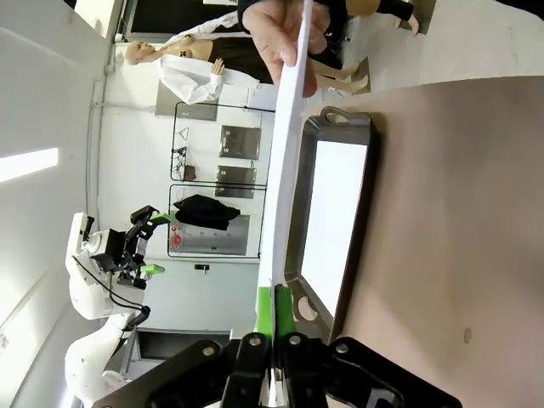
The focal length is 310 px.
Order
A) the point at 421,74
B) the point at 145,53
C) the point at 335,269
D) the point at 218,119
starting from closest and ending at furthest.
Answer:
the point at 335,269 → the point at 421,74 → the point at 145,53 → the point at 218,119

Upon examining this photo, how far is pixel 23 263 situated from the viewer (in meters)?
2.013

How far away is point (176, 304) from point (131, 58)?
3.814m

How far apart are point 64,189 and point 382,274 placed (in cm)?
349.6

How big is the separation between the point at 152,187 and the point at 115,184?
0.550 metres

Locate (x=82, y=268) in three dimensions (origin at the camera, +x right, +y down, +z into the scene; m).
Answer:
(-0.361, 0.104, 0.499)

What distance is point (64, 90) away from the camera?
2506 mm

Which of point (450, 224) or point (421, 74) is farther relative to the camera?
point (421, 74)

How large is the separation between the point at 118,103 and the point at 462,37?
3995mm

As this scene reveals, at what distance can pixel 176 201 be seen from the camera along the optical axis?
4.137 metres

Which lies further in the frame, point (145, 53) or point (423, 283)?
point (145, 53)

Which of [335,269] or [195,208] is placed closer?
[335,269]

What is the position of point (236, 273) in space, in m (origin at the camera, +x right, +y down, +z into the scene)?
(-0.570, 0.930, 4.682)

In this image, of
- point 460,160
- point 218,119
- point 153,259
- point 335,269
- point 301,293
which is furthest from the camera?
point 153,259

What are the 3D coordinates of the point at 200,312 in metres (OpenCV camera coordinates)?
(-1.177, 1.590, 4.669)

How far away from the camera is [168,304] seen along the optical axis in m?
4.525

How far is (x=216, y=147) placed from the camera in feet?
13.352

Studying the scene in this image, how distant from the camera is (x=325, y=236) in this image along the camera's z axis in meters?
0.575

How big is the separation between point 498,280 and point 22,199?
296.1cm

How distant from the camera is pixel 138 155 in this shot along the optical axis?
386.1 cm

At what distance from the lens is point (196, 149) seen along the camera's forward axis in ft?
13.194

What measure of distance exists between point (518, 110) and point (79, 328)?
4.364m

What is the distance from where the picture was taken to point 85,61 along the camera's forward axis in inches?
110.43
